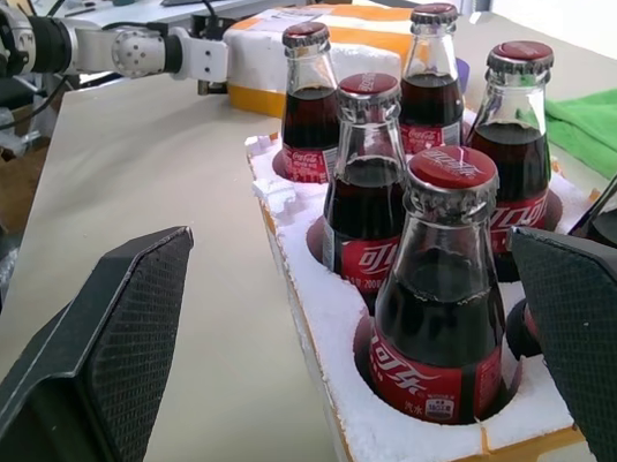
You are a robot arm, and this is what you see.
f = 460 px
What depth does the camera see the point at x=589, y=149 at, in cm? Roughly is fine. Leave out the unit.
45
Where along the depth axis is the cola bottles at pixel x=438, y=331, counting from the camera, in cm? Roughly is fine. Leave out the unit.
15
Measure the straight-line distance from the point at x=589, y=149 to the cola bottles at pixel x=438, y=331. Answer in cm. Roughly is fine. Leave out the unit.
39
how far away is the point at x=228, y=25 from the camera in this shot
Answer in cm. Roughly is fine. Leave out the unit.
58
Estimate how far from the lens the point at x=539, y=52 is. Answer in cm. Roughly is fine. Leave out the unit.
20
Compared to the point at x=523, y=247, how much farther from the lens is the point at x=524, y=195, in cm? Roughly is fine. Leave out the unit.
13
